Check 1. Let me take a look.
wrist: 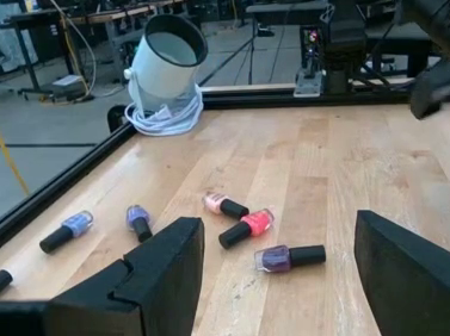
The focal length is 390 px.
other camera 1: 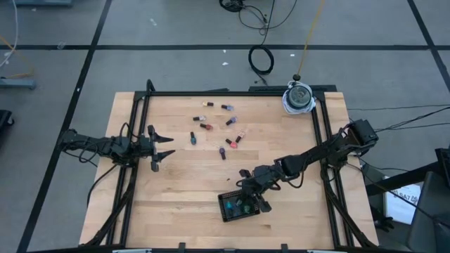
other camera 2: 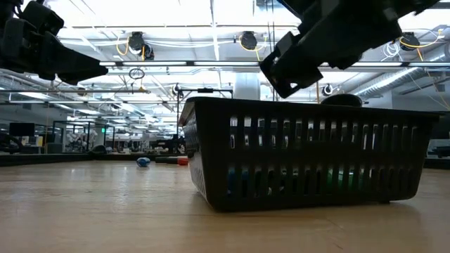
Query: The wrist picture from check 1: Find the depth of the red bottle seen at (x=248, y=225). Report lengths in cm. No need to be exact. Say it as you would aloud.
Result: Thirty-nine centimetres
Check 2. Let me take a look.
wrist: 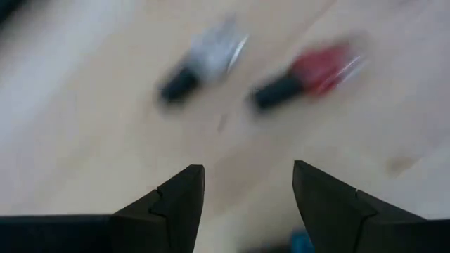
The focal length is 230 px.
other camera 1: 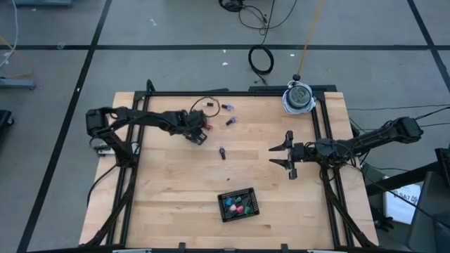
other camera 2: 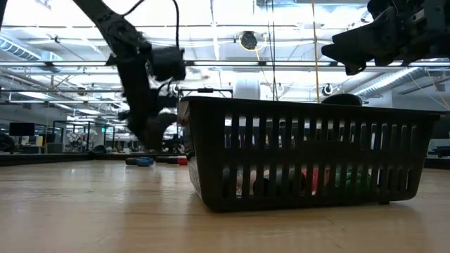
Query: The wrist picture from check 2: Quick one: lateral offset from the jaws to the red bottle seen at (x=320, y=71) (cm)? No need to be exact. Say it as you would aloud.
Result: Four centimetres right
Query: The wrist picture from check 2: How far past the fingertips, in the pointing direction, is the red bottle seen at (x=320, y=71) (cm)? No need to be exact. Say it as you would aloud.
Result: Three centimetres
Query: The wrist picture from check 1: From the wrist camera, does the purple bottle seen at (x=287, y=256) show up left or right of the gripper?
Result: Right
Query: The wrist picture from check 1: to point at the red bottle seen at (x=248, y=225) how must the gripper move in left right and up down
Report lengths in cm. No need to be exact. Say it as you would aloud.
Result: Zero centimetres left; fourteen centimetres down
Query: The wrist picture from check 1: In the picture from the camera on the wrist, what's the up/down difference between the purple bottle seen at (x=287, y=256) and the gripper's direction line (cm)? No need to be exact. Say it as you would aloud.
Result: Fifteen centimetres down
